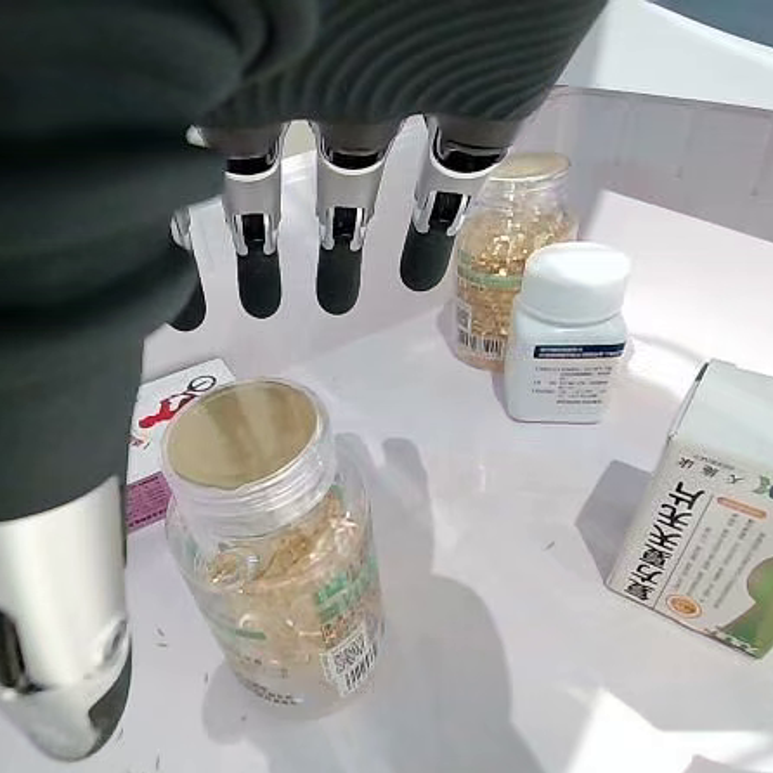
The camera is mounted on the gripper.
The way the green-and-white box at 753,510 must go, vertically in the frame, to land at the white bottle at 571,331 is up.
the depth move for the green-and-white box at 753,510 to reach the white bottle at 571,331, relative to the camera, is farther
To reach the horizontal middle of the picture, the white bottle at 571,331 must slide left.
